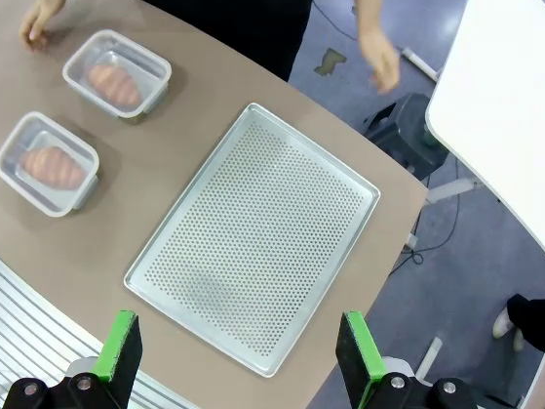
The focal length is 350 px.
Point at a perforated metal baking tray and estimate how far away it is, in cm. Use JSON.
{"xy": [240, 265], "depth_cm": 60.4}
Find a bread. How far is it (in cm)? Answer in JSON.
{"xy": [49, 165], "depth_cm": 54.8}
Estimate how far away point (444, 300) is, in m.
1.566
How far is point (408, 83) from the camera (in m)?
1.723
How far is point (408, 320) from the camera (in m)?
1.531
